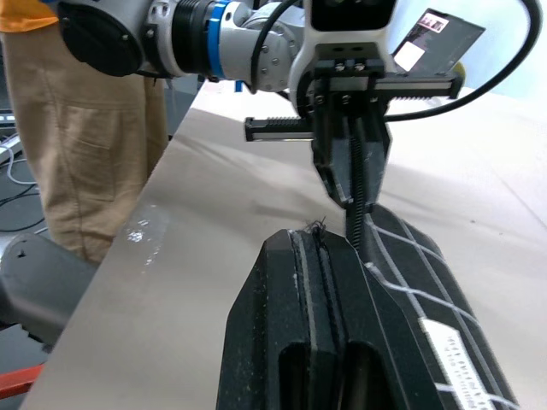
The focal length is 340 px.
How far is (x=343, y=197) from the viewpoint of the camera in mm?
146

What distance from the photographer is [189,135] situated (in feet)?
1.149

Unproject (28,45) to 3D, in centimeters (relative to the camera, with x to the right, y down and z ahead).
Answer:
(-38.1, -25.0, 52.8)

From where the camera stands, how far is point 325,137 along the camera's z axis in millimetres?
169

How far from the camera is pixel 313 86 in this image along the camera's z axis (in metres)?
0.185

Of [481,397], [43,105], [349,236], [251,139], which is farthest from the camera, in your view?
[43,105]

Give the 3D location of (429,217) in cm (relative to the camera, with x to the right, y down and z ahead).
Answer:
(15.0, 1.3, 31.7)

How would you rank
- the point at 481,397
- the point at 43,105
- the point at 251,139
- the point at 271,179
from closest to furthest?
the point at 481,397 → the point at 251,139 → the point at 271,179 → the point at 43,105

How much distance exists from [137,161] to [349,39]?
2.132 ft

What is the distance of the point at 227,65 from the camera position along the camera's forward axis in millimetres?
262

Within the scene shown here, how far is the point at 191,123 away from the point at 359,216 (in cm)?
27.8

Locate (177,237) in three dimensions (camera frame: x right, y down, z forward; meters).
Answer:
(-0.065, 0.023, 0.238)

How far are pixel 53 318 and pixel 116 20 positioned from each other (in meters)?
0.313

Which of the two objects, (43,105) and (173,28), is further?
(43,105)

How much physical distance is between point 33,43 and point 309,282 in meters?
0.654

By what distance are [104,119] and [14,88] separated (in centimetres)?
14.4

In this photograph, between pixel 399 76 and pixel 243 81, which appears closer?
pixel 399 76

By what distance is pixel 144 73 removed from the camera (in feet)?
0.981

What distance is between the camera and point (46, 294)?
0.358 meters

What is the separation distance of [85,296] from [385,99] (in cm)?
19.7

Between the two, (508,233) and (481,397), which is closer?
(481,397)

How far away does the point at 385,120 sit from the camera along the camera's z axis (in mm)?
180

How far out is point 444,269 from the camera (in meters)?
0.143
